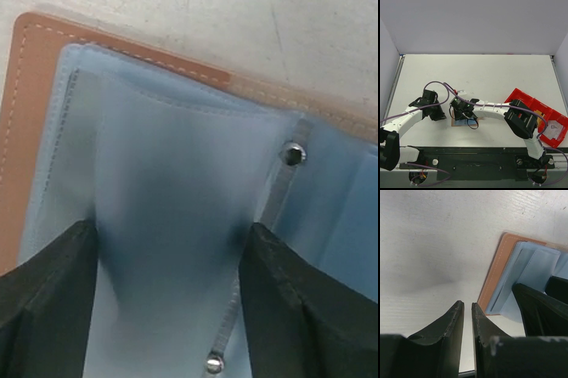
[INFO] point [333, 349] ↔ the blue inner leaf at pixel [170, 180] distance: 3.0 in
[INFO] the blue inner leaf at pixel [170, 180] camera distance: 5.3 in
[INFO] distance from camera to point [185, 110]: 5.2 in
[INFO] deeper object, point [246, 265] vs point [333, 349]: point [246, 265]
[INFO] point [34, 83] or point [34, 358] farther away: point [34, 83]
[INFO] point [86, 150] distance to camera: 6.0 in
[INFO] viewer distance to point [176, 0]: 5.3 in
